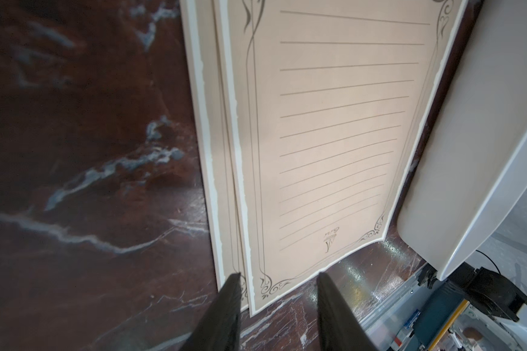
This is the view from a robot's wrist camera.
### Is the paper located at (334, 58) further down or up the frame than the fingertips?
up

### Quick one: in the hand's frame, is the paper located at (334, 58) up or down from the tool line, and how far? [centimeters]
8.8cm up

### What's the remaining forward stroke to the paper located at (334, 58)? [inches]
2.9in

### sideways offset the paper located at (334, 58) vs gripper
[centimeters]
3.3cm to the right

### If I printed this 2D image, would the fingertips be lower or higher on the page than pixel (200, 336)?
higher

